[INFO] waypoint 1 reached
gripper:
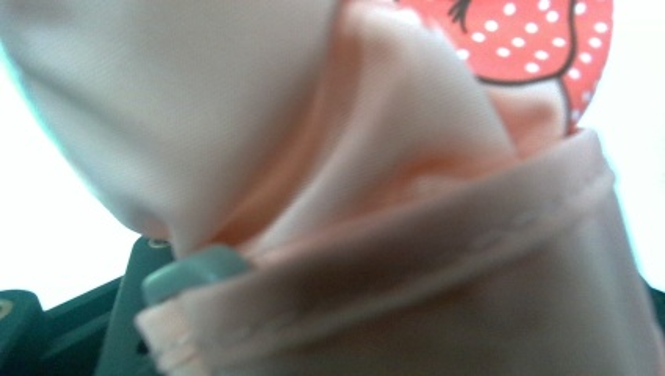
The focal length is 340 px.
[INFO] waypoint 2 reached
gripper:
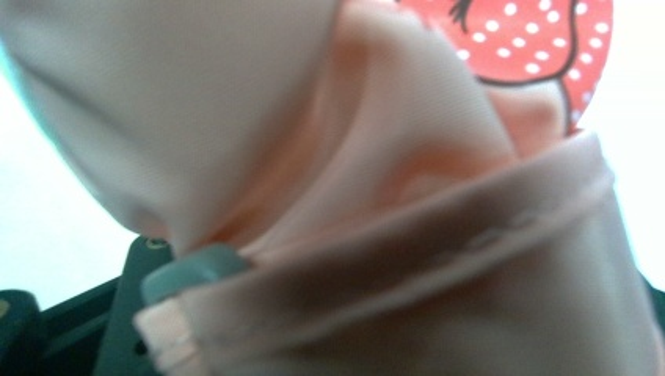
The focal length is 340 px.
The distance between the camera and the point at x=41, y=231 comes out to 10.7 in.
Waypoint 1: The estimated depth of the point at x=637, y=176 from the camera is 10.9 in.
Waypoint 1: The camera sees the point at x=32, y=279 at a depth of 11.3 in.
